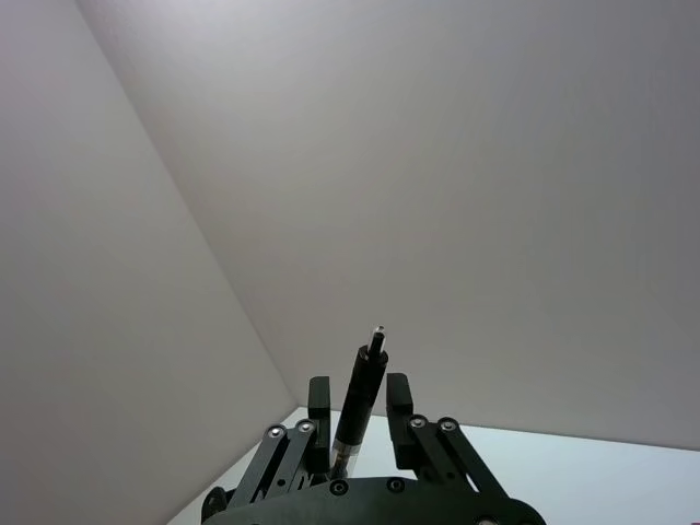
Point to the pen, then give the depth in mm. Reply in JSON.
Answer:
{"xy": [358, 408], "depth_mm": 165}

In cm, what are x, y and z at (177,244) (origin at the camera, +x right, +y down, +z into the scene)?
(-37.5, -4.1, 95.0)

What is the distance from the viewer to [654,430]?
460mm

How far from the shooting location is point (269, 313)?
36.66 inches

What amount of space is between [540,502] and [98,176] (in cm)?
92.6

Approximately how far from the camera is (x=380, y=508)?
0.333 ft

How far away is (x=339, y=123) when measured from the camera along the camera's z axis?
1.848ft

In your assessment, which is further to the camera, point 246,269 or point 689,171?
point 246,269

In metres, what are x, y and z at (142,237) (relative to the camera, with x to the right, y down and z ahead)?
(-0.430, -0.053, 0.900)

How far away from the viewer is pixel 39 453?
0.724 metres

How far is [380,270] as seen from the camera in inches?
25.02

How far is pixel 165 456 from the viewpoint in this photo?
862 mm

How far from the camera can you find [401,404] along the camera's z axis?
16.2 centimetres

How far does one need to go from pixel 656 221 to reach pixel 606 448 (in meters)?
0.286

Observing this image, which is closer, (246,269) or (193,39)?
(193,39)

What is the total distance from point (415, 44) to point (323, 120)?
17.2 centimetres

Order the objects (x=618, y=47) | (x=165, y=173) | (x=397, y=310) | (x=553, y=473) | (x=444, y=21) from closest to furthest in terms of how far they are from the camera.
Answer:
1. (x=618, y=47)
2. (x=444, y=21)
3. (x=553, y=473)
4. (x=397, y=310)
5. (x=165, y=173)

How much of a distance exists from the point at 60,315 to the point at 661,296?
90.0cm
